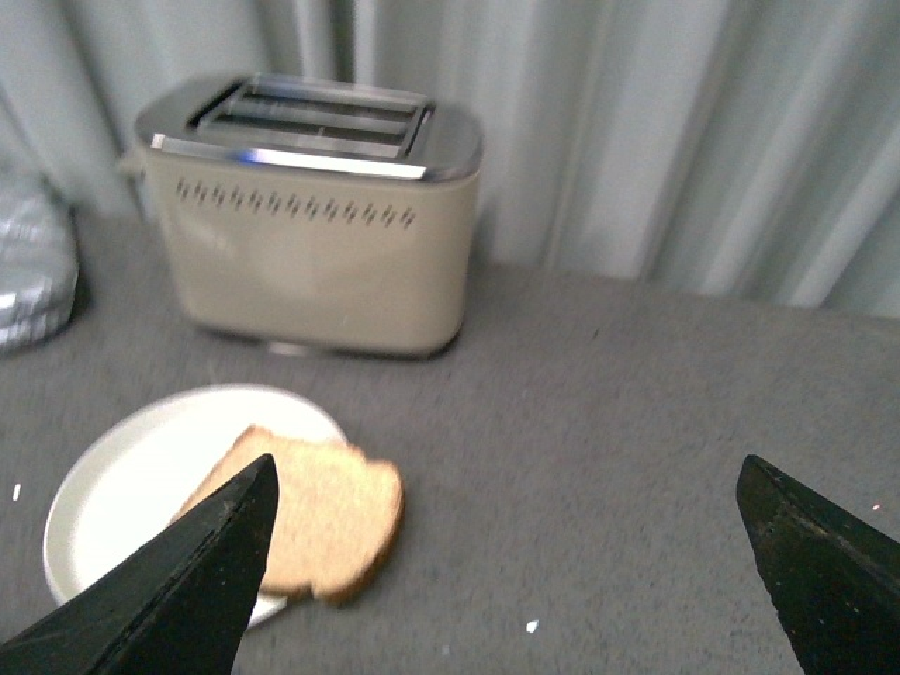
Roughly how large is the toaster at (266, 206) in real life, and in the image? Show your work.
Actual size ≈ 23.7 cm
Edge pixels: (150, 192), (472, 231)
Apparent size = √((472 - 150)² + (231 - 192)²) = 324 px
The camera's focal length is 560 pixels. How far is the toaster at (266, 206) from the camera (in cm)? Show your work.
Depth = focal length × actual size / apparent size = 560 × 23.7 / 324 = 41.0 cm
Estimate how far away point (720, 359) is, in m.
0.541
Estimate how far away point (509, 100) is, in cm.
53.2
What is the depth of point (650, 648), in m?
0.328
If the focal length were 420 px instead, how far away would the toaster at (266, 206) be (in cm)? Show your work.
Depth = focal length × actual size / apparent size = 420 × 23.7 / 324 = 30.7 cm
